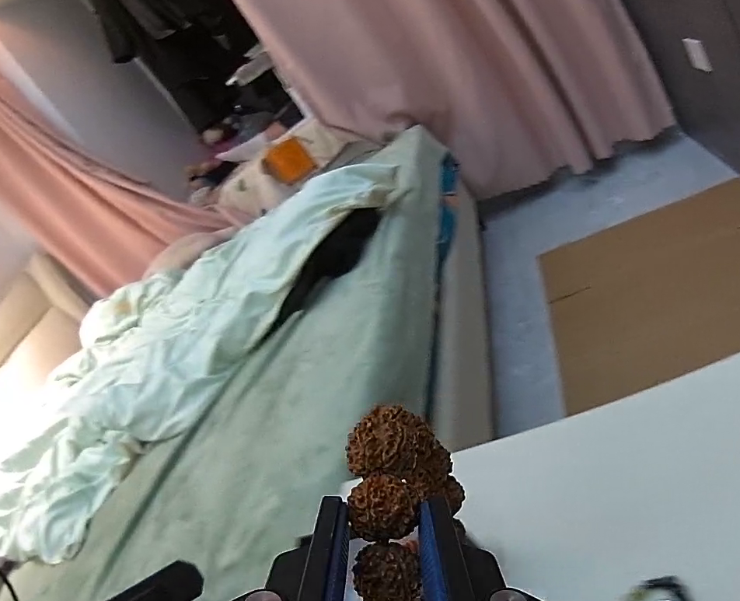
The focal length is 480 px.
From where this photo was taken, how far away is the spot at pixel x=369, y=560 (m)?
About 0.109 m.
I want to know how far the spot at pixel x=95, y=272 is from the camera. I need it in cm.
About 210.2 cm.
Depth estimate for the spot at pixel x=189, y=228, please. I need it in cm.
About 189.7 cm.
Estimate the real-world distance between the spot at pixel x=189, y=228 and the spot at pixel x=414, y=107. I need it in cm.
About 103.0 cm.
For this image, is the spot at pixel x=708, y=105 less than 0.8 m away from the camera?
Nope.
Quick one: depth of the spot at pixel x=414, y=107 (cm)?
About 148.1 cm.
